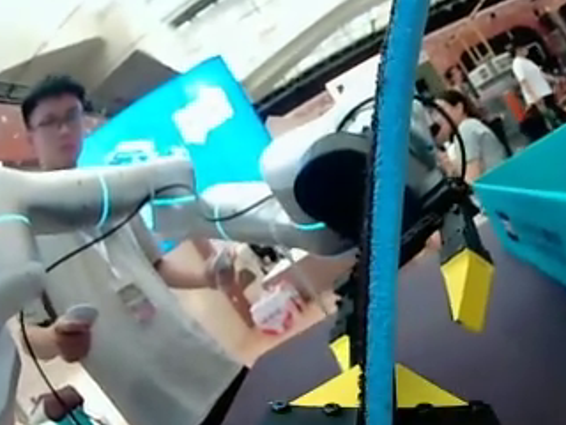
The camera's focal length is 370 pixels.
Estimate depth: point (466, 333). Answer in a sentence.
The depth is 0.43 m.
Which is further off, point (142, 142) or point (110, 34)? Tell me briefly.
point (110, 34)
Estimate the distance that separates point (466, 333) and point (110, 34). Tell me briefly.
Approximately 5.86 m.
I need to know: is point (540, 204) nearer the camera than point (271, 54) is?
Yes.
How far is point (540, 204) located from point (142, 142)? Tell me briefly.
About 1.53 m, straight-line.
Is point (487, 418) or is point (285, 282) the farther one from the camera? Tell me briefly.
Farther: point (285, 282)
How far do you reckon point (487, 418) is from point (285, 282)? Answer in a sentence.
They're about 2.56 m apart.
